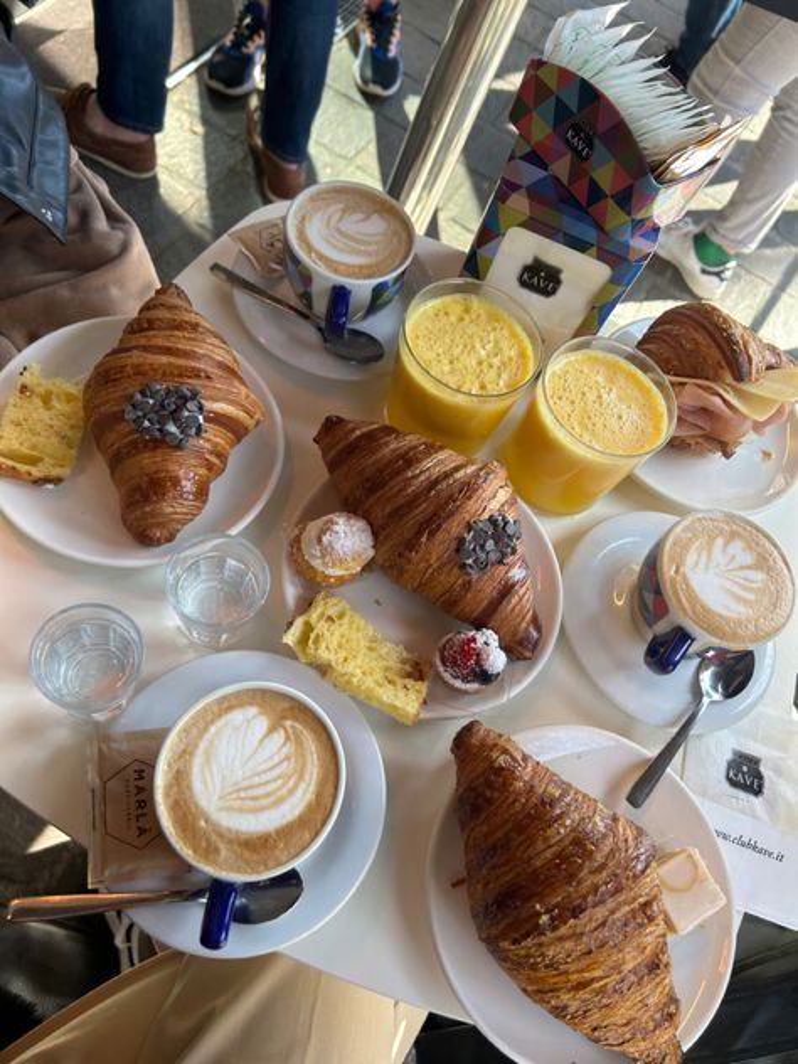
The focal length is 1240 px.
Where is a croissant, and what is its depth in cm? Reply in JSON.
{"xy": [566, 899], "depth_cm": 57.4}
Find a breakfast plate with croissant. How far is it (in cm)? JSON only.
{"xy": [418, 574], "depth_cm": 66.4}
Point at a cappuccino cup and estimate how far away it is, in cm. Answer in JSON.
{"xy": [248, 790], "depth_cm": 58.0}
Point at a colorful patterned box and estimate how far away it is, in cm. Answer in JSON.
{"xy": [578, 194], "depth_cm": 69.3}
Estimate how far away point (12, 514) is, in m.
0.656
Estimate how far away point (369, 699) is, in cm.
64.1
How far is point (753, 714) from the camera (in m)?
0.704
